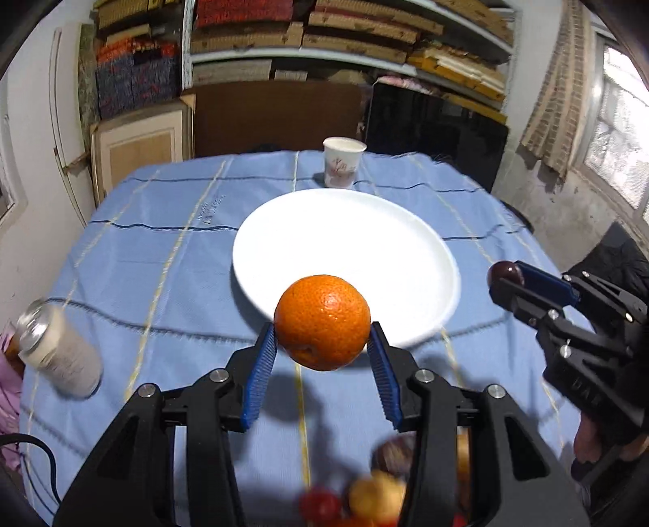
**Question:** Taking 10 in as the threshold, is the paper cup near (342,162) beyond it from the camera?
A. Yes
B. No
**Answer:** A.

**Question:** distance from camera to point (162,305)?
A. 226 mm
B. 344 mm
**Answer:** A.

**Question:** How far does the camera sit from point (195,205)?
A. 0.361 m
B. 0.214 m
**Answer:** A.

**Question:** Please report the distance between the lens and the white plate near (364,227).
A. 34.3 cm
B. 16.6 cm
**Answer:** A.

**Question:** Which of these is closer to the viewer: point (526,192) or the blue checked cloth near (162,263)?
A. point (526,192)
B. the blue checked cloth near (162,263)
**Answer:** B.

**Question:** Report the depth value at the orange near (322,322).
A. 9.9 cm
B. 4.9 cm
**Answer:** A.

